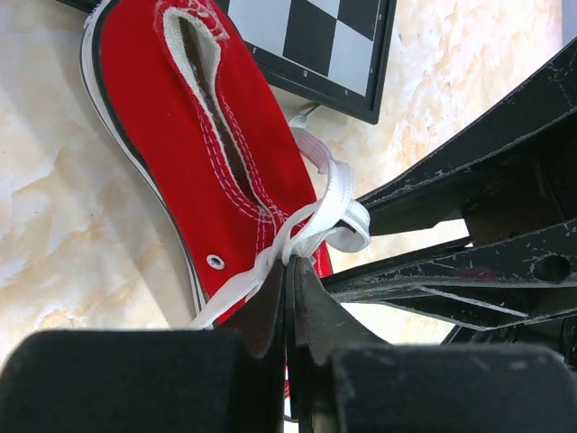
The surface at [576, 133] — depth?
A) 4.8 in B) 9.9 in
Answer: A
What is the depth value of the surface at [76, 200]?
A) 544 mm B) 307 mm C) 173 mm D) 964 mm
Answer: C
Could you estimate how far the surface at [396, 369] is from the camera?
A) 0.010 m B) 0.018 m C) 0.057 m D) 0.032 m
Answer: D
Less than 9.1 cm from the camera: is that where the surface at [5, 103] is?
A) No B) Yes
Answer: A
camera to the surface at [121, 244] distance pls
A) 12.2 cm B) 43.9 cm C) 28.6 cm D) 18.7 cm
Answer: D
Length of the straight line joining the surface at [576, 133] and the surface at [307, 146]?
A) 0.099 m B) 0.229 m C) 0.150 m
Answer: A
